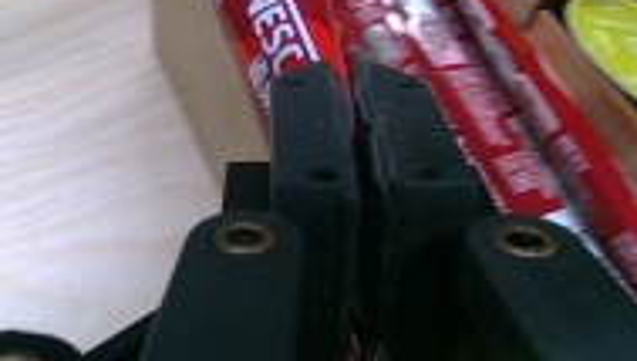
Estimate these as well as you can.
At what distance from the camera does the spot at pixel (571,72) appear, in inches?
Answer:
around 7.2 in
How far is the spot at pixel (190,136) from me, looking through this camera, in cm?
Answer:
around 24.3 cm
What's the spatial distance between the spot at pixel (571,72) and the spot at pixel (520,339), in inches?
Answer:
around 5.3 in
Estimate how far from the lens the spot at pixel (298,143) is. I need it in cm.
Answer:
around 8.9 cm
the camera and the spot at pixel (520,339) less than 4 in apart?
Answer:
yes
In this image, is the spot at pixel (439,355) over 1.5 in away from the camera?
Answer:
yes
